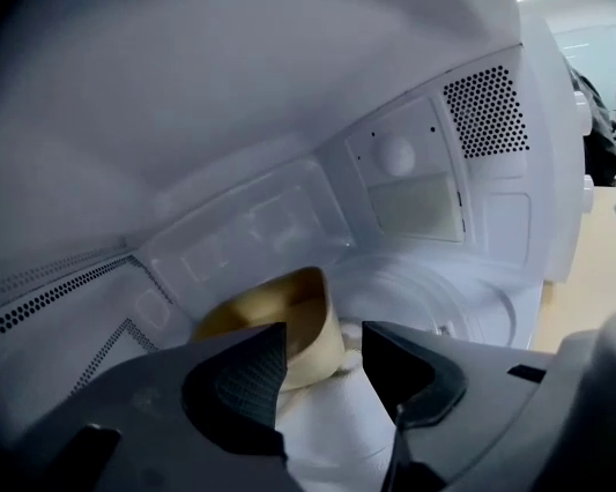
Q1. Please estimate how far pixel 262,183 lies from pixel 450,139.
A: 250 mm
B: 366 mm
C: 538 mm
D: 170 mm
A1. A

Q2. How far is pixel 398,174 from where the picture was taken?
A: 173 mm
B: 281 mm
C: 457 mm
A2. A

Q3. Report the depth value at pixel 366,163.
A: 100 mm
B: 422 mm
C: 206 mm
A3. C

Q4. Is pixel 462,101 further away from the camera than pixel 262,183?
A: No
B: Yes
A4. A

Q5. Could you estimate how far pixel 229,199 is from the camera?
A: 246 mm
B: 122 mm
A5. A

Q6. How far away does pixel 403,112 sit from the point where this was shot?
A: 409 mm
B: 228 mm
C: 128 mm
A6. C

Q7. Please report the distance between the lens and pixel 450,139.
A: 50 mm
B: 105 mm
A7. B

